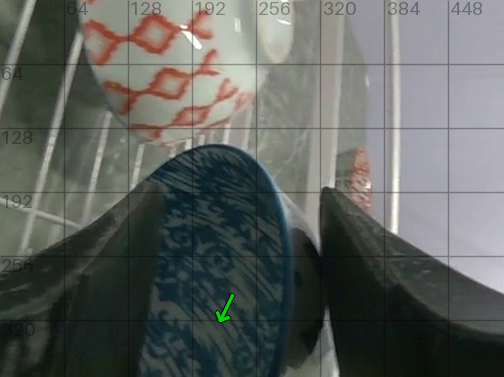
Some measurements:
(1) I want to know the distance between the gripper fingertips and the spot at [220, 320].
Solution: 3 cm
